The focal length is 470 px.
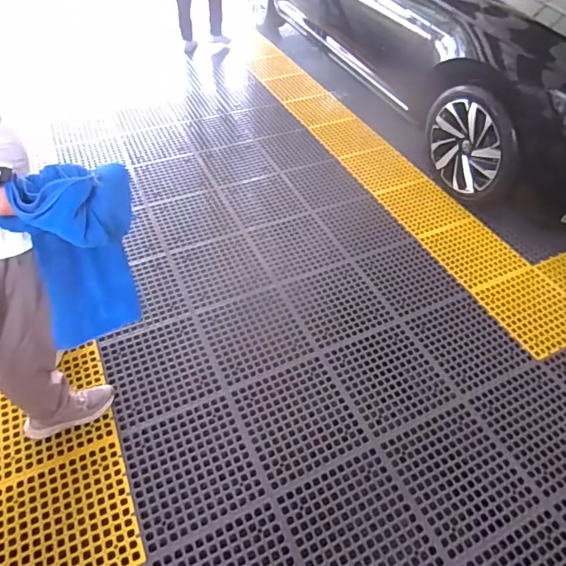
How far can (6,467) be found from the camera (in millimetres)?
1629

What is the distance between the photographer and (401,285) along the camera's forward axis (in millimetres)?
2316

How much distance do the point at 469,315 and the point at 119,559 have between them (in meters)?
1.69

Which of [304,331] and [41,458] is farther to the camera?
[304,331]

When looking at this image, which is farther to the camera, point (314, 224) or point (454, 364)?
point (314, 224)

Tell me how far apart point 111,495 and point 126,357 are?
0.50m

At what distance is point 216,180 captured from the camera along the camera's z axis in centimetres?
280.8

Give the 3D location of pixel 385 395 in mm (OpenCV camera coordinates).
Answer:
(403, 432, 1893)

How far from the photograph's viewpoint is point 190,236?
96.06 inches

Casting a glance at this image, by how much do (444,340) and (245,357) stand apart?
883 mm

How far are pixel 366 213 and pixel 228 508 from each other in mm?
1723

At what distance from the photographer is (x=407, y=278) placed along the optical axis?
7.715 feet

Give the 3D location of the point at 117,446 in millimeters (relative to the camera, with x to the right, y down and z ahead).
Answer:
(-568, 554, 1680)

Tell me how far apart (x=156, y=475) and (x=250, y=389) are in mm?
430

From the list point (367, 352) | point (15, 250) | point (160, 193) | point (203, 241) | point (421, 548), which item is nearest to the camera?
point (15, 250)

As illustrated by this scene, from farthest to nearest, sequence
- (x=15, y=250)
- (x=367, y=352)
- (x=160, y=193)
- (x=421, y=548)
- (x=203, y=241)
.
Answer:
(x=160, y=193)
(x=203, y=241)
(x=367, y=352)
(x=421, y=548)
(x=15, y=250)

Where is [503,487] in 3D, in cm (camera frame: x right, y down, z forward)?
(77.2, 70.8, 172.8)

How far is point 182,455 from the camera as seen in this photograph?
168.7cm

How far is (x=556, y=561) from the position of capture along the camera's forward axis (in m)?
1.58

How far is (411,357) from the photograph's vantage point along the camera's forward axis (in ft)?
6.66

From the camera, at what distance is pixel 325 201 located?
2739mm

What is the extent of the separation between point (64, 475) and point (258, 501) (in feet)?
2.12
